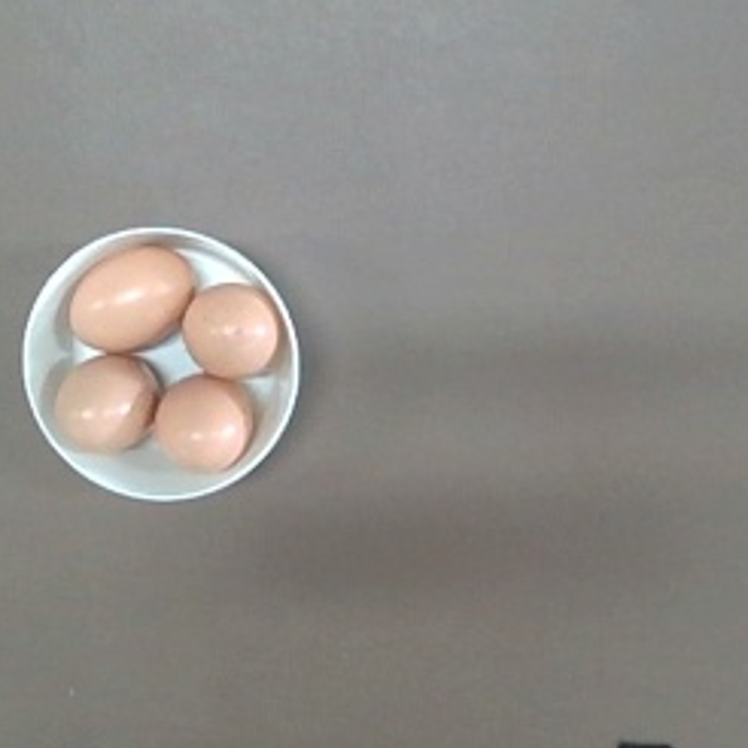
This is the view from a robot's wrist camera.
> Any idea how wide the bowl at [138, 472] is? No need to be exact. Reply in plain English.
About 0.12 m.
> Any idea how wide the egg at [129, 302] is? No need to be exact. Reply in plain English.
About 0.04 m.
